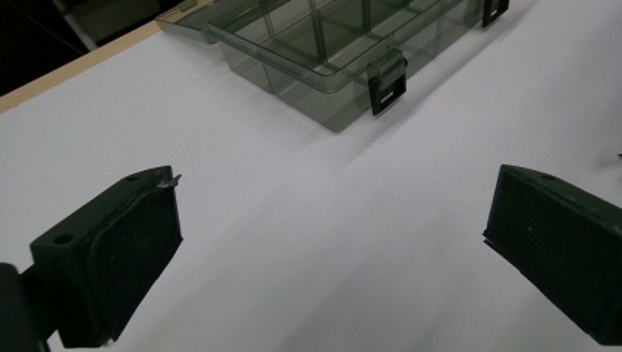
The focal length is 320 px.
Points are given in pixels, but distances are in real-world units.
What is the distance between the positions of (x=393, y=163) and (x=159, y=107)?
0.184 metres

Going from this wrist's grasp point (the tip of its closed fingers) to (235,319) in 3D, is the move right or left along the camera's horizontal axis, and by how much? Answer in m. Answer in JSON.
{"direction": "left", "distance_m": 0.041}

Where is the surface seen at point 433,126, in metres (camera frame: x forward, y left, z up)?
(0.181, -0.070, 0.028)

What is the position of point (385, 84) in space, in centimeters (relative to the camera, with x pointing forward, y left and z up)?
(17.6, -4.1, 5.1)

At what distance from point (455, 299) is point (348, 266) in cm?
4.4

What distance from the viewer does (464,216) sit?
144mm

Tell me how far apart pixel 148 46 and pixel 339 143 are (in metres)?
0.252

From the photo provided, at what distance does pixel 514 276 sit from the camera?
0.407 ft

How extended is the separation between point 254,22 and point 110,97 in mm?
138

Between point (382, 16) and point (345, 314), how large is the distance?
0.752 feet

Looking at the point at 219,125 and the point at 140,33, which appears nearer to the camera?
the point at 219,125

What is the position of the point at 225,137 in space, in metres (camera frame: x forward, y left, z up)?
(0.208, 0.056, 0.026)

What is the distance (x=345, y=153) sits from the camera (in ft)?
0.592

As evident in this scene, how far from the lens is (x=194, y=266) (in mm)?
153

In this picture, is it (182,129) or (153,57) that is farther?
(153,57)

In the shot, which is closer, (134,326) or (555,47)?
(134,326)

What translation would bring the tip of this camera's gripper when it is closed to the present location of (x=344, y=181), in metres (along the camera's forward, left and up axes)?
(0.057, -0.008, -0.001)

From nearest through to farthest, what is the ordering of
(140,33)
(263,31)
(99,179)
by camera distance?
(99,179), (263,31), (140,33)

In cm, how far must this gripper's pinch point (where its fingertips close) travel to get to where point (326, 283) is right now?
5.0

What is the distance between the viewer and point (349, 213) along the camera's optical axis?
0.510ft

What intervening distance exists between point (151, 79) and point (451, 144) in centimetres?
24.6

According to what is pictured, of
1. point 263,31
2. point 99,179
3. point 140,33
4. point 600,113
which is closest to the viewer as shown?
point 600,113

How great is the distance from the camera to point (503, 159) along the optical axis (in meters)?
0.159

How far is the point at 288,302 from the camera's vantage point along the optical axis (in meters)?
0.134

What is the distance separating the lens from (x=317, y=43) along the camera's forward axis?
223 millimetres

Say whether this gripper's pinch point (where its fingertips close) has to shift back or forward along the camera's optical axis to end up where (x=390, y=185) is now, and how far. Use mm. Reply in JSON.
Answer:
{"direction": "forward", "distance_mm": 50}

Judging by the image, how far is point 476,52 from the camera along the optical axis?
0.218 m
